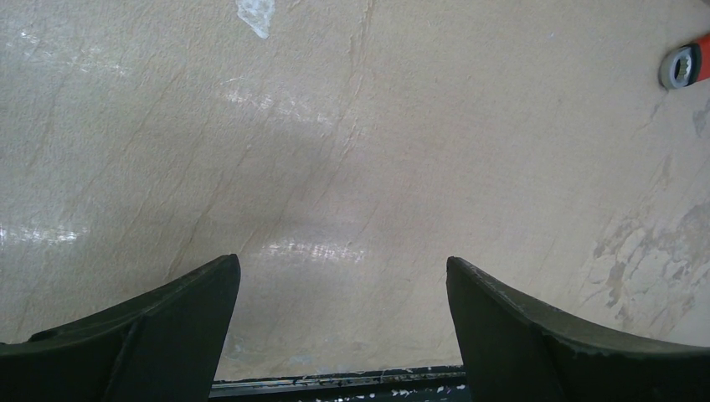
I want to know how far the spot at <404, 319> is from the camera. 23.5 centimeters
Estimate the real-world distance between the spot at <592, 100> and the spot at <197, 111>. 27.2 centimeters
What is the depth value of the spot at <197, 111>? 15.4 centimeters
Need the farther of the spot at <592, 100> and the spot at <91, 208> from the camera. The spot at <592, 100>
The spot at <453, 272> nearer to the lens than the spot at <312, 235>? Yes
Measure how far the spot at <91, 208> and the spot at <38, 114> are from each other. 3.8 centimeters
